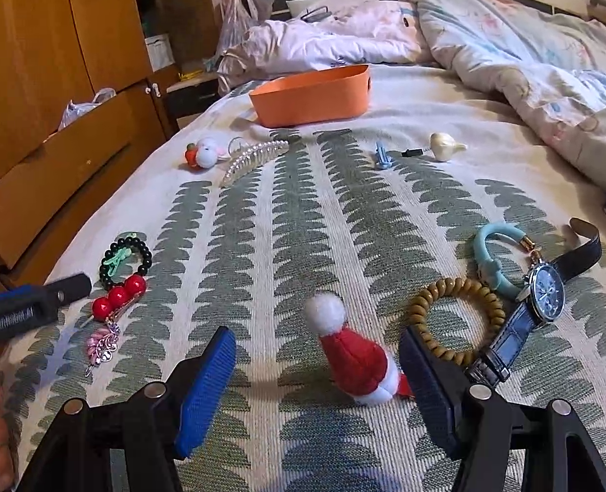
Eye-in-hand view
Do you think the spot at (65, 322) or the spot at (131, 87) is closer to the camera? Answer: The spot at (65, 322)
From the camera, how far is the spot at (446, 436)? Report lengths in centimeters. No need to be exact. Spell it out. Answer: Six centimetres
depth of the spot at (289, 277)
Report lengths in centimeters. No need to be exact. Spell it out. Answer: Twenty-one centimetres
